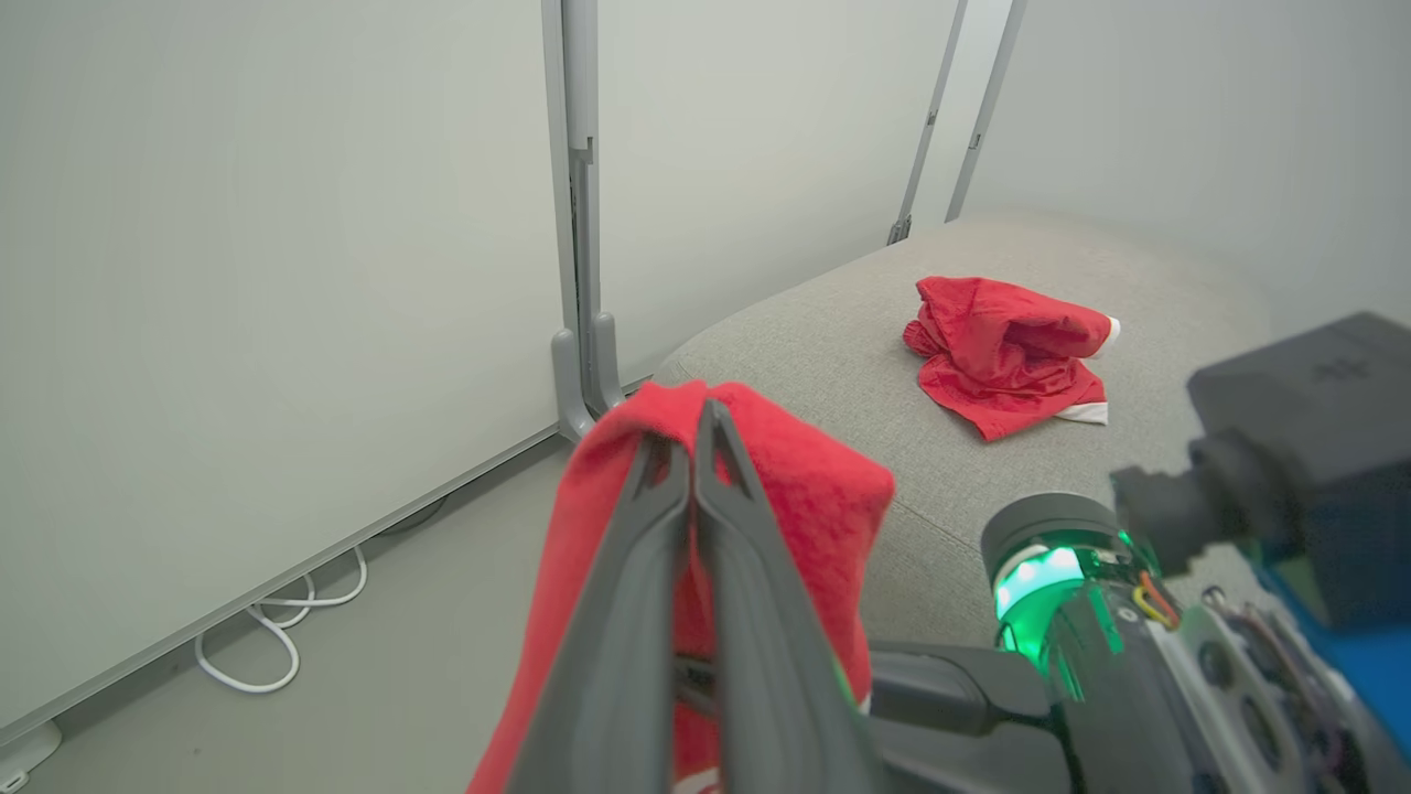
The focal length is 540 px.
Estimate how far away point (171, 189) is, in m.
0.411
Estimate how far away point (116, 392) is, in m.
0.433
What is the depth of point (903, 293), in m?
0.680
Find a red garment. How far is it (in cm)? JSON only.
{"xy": [1001, 338], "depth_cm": 44.1}
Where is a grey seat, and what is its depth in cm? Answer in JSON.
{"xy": [810, 345], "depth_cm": 57.1}
